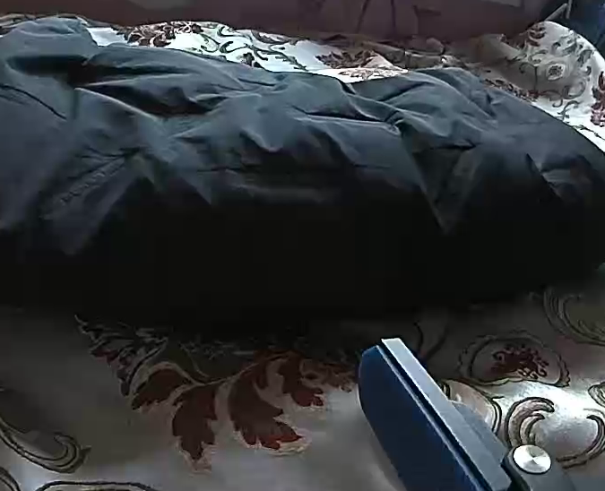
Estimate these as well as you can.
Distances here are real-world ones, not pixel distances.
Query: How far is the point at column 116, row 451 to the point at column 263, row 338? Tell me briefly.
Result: Roughly 4.3 inches.
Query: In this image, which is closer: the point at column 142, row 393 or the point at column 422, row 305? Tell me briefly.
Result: The point at column 142, row 393 is nearer the lens.
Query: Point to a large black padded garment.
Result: column 255, row 171
